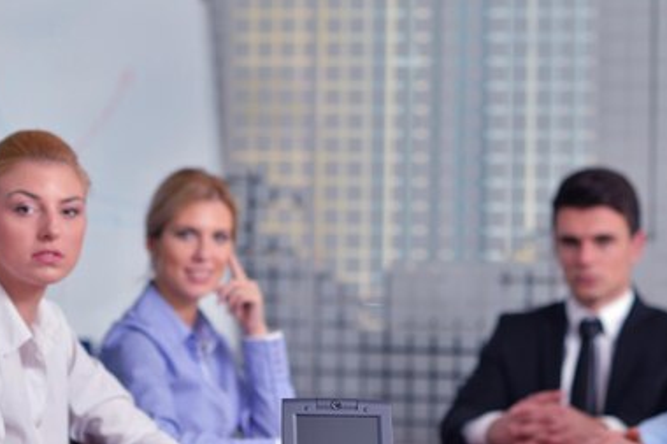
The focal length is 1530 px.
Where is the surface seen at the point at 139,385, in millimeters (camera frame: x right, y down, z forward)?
(-437, 368, 3481)

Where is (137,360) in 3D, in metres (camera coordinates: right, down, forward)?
(-0.45, 0.32, 3.54)

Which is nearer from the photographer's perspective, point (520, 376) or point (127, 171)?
point (520, 376)

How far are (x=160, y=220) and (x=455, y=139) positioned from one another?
1.89 meters

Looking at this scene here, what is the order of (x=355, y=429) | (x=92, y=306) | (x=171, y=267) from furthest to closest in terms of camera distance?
(x=92, y=306)
(x=171, y=267)
(x=355, y=429)

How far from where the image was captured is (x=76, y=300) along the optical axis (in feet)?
16.3

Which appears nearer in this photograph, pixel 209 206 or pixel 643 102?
pixel 209 206

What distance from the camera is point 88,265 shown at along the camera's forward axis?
5.00 m

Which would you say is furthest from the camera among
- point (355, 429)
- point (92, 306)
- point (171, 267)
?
point (92, 306)

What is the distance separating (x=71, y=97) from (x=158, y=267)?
1374 mm

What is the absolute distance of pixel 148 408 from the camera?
3429 millimetres

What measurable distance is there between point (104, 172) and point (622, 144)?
5.94 feet

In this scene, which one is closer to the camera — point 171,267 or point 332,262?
point 171,267

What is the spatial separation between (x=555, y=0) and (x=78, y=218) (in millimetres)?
2850

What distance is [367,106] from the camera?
5.56 meters

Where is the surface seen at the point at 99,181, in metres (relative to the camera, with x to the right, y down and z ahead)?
(-0.77, -0.13, 5.08)

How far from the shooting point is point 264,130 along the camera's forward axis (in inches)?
222

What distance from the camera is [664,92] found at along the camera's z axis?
5.38 metres

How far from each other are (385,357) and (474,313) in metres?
0.37

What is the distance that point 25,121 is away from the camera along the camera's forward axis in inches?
194

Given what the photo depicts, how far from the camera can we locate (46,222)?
116 inches

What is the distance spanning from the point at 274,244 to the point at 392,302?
0.48 m

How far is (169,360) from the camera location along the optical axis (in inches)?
143
